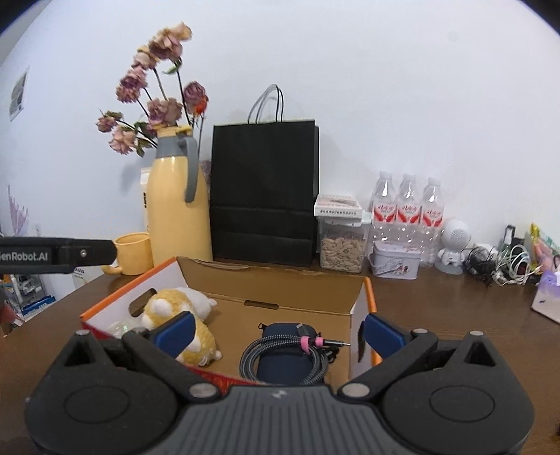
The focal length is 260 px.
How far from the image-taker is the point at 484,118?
45.7 cm

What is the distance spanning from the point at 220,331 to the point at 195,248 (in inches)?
8.77

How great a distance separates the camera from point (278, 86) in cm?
57.8

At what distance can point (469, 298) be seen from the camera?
1.406 feet

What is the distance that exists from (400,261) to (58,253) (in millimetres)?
560

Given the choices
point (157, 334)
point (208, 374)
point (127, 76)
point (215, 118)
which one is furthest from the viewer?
point (215, 118)

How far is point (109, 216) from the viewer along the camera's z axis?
2.802 ft

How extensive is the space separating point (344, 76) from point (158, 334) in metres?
0.68

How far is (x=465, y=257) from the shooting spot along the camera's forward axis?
56.1cm

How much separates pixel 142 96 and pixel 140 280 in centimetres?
70.4

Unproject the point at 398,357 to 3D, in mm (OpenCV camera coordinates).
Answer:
(36, 32, 70)

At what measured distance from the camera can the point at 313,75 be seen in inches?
21.55

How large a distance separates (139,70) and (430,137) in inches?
27.63

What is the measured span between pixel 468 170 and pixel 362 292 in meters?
0.49

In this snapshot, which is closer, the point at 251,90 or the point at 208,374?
the point at 208,374

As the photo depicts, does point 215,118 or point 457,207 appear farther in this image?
point 215,118

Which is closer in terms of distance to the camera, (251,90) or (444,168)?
(444,168)

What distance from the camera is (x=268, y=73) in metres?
0.57

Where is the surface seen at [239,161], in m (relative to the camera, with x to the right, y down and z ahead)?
(-0.095, -0.210, 0.567)

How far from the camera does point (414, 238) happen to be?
57.0cm

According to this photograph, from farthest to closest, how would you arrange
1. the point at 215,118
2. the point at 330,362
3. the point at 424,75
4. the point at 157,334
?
the point at 215,118 > the point at 424,75 > the point at 330,362 > the point at 157,334

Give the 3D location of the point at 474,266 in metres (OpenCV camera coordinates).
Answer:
(0.495, 0.035, 0.532)

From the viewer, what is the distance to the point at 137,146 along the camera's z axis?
1.763 ft
